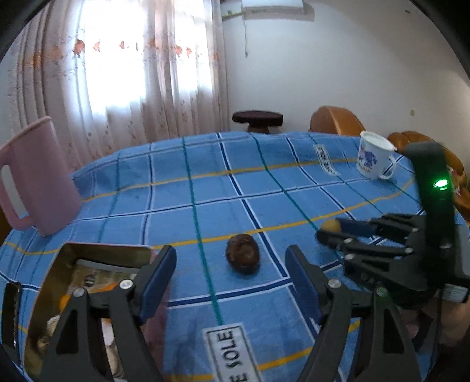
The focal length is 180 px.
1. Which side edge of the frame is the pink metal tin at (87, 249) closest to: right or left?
left
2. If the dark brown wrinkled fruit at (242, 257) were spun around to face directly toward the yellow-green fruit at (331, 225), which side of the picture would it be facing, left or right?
right
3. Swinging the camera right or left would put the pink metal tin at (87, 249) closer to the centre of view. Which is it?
left
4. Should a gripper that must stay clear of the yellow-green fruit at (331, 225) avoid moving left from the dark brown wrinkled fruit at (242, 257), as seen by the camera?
no
